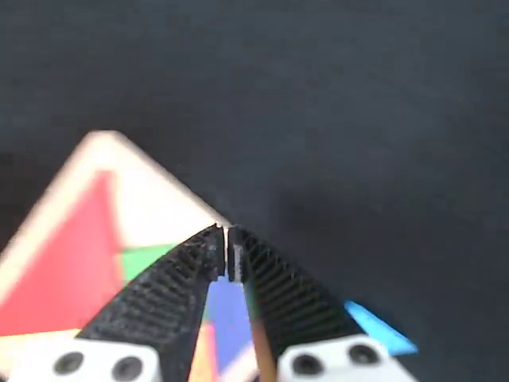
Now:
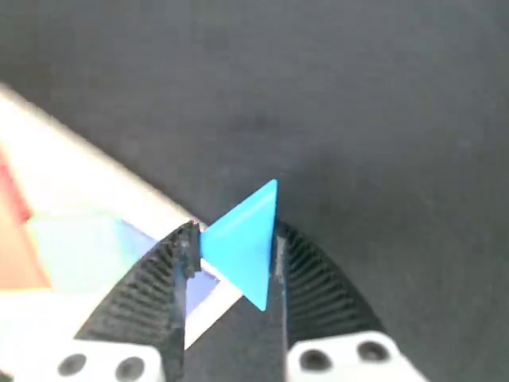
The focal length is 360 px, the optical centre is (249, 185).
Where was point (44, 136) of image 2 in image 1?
[139, 188]
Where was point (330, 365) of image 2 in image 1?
on the gripper
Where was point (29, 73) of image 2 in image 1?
[137, 136]
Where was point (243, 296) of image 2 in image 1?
hidden
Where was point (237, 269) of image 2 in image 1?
hidden
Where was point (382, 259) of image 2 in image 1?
[414, 311]
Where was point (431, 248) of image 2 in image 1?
[456, 303]
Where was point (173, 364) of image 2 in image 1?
on the gripper
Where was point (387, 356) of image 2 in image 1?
on the gripper
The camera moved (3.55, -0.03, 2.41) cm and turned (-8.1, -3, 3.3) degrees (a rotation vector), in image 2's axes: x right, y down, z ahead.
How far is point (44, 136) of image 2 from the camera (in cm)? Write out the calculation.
In image 1: (139, 188)
Lens distortion: small
Without the rotation = (139, 188) rotated by (8.1, 3, -3.3) degrees = (157, 143)
Disparity in x = 157 − 44 = 113 px
Pixels from centre = 157 − 249 = -92 px
Depth = (focal length × move right − pixels from centre × move ahead) ÷ disparity = (360 × 3.55 − (-92) × 2.41) ÷ 113 = (1278 − (-221.72)) ÷ 113 = 1499.72 ÷ 113 = 13.3 cm
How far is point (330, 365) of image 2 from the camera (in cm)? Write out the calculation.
In image 1: it moves with the camera, so can't triangulate
Depth by eye ≈ 7.5 cm
